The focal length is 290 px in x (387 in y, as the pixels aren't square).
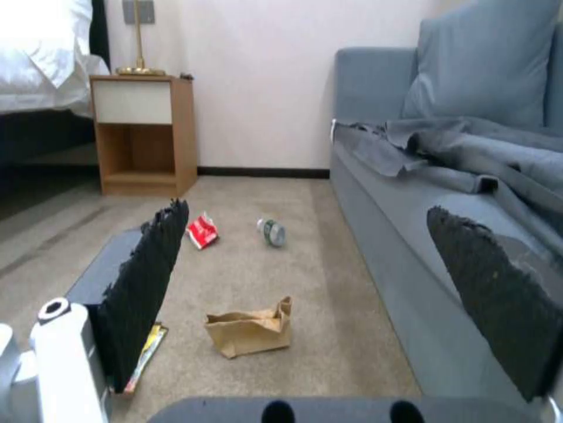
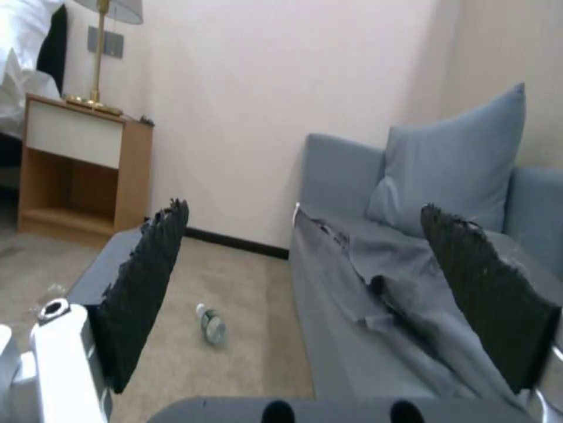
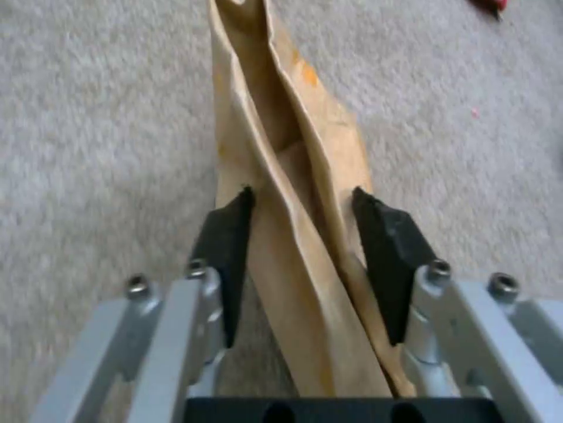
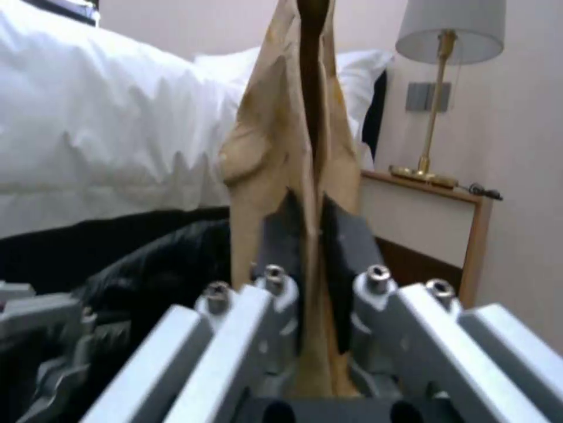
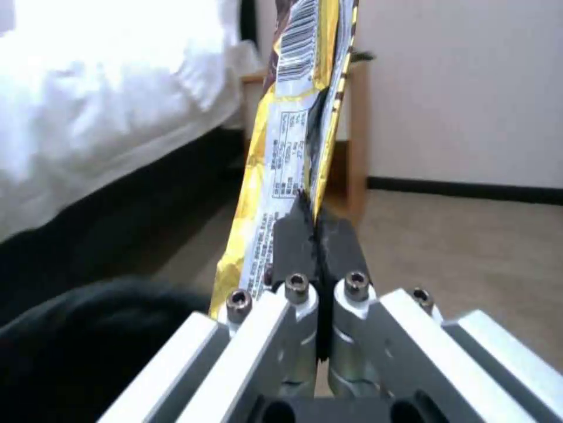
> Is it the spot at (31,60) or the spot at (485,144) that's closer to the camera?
The spot at (31,60) sits closer.
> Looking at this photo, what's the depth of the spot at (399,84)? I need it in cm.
Roughly 114.5 cm.
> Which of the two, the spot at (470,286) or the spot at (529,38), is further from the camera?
The spot at (529,38) is the more distant one.
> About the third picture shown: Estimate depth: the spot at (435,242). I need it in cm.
I'd say 20.9 cm.
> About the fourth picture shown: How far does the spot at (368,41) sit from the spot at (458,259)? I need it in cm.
90.2 cm or so.
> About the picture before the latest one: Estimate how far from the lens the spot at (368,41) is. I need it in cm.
Looks like 135.8 cm.
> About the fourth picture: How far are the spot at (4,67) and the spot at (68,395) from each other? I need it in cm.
About 37.4 cm, straight-line.
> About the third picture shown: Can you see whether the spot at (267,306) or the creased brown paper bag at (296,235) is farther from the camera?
The spot at (267,306), by depth.
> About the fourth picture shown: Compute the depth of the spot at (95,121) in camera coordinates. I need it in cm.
The camera is 41.4 cm from the spot at (95,121).
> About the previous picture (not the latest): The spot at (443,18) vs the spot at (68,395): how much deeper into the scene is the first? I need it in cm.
The gap is 72.5 cm.
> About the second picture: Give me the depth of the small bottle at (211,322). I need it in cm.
I'd say 83.9 cm.
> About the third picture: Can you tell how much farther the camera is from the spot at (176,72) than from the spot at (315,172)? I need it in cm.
Estimated 2.8 cm.
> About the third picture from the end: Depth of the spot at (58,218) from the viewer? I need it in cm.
Roughly 11.3 cm from the viewpoint.
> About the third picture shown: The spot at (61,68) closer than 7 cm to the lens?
No.
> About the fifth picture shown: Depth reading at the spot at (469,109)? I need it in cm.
Somewhere near 107.5 cm.
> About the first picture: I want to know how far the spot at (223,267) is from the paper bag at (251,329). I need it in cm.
Around 33.0 cm, point to point.
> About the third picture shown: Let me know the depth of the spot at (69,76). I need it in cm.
It's about 13.2 cm away.
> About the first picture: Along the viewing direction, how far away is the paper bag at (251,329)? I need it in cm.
59.5 cm, roughly.
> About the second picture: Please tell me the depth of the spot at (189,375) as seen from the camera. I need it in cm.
The camera is 72.5 cm from the spot at (189,375).
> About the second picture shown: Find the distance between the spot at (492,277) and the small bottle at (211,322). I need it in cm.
Roughly 83.4 cm in a straight line.
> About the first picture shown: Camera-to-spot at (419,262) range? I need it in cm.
The camera is 50.5 cm from the spot at (419,262).
